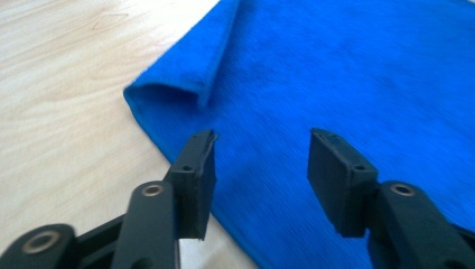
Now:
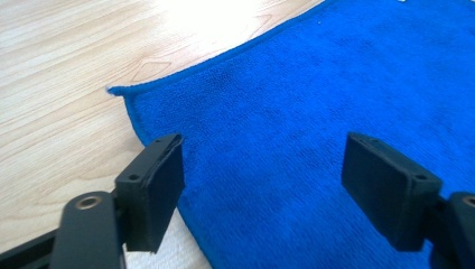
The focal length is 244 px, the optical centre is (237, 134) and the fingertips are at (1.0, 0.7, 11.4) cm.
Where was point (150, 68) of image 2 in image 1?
[109, 19]
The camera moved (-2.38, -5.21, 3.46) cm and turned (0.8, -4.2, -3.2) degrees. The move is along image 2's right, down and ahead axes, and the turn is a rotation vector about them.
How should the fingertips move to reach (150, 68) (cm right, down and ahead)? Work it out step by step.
Match in image 1: (109, 19)
Lens distortion: small
Without the rotation = (109, 19) rotated by (-0.8, 4.2, 3.2) degrees = (138, 21)
Shift in y = 21 - 68 = -47 px
Pixels from centre = 21 - 134 = -113 px
Depth = (focal length * move down - pixels from centre * move ahead) / shift = (244 * (-5.21) - (-113) * 3.46) / (-47) = (-1271.24 - (-390.98)) / (-47) = -880.26 / (-47) = 18.7 cm
Right of the camera = (x - centre x) * depth / focal length = (150 - 237) * 18.7 / 244 = -6.7 cm
Down from the camera = (y - centre y) * depth / focal length = (68 - 134) * 18.7 / 244 = -5.1 cm
Offset = (right, down, depth) - fingertips = (-6.7, -5.1, 18.7) - (1.0, 0.7, 11.4) = (-7.7, -5.8, 7.3) cm
Between the fingers? no
